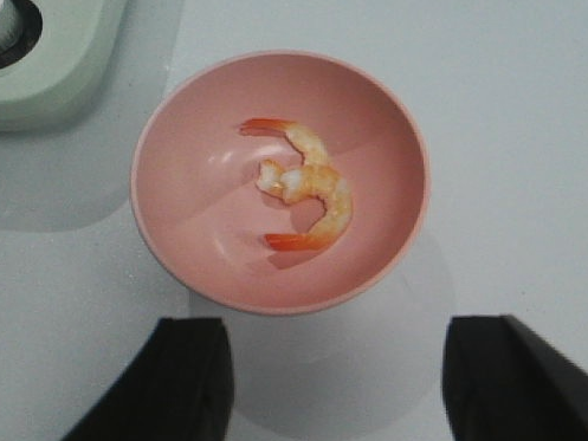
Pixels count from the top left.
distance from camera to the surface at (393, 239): 0.275 m.
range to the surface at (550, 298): 0.304 m.
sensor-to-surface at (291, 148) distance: 0.326 m.
